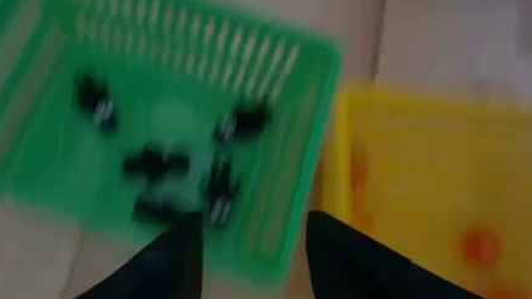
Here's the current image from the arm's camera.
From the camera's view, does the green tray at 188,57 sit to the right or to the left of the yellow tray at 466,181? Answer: left
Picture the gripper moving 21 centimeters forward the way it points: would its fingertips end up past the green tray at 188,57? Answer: Yes
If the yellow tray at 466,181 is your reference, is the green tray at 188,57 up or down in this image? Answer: up
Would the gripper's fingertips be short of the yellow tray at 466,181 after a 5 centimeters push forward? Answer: Yes
